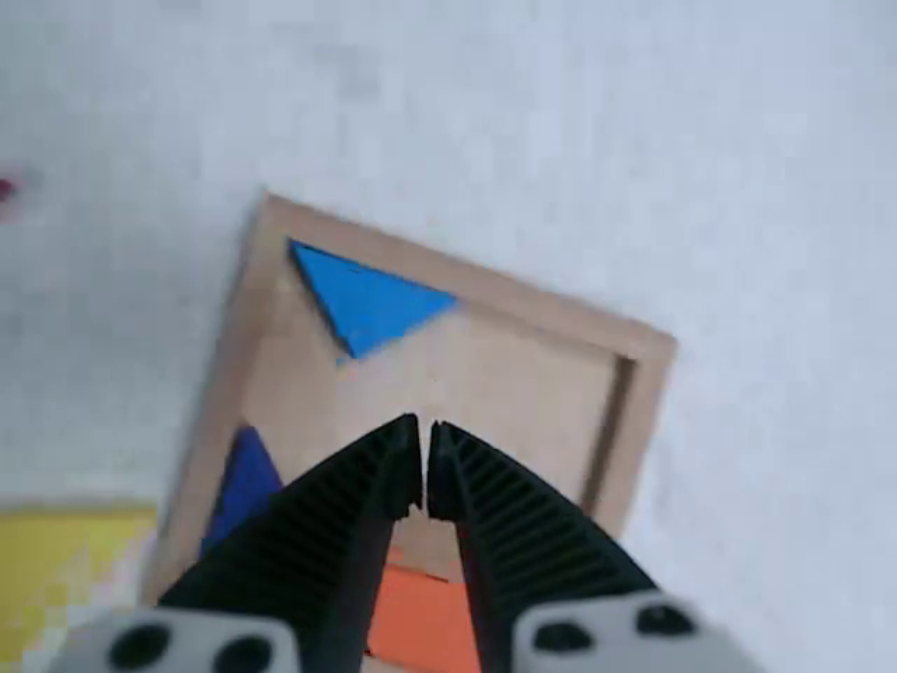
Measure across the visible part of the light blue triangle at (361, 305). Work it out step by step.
Actual size ≈ 2.5 cm
Opposite edges: (346, 352), (374, 268)
Size in the image = √((374 − 346)² + (352 − 268)²) = 89 px
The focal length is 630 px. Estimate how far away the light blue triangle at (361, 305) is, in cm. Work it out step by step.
Depth = focal length × actual size ÷ size in the image = 630 × 2.5 ÷ 89 = 17.7 cm
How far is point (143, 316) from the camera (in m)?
0.17
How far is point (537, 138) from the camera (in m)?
0.18
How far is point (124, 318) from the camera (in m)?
0.17
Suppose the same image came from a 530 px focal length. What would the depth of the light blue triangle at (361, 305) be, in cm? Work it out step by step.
Depth = focal length × actual size ÷ size in the image = 530 × 2.5 ÷ 89 = 14.9 cm
